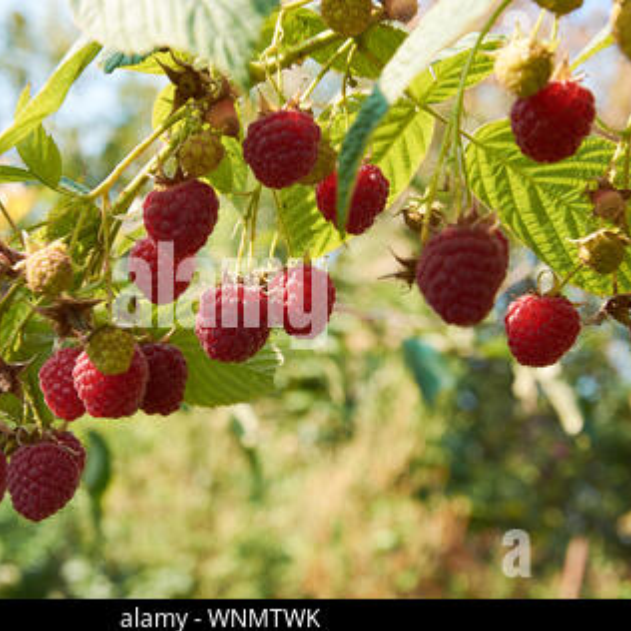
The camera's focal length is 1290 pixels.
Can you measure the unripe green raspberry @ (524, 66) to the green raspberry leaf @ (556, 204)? around 3.4 inches
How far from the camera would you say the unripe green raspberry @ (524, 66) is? around 11.4 inches
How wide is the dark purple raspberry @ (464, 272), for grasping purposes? around 0.8 inches
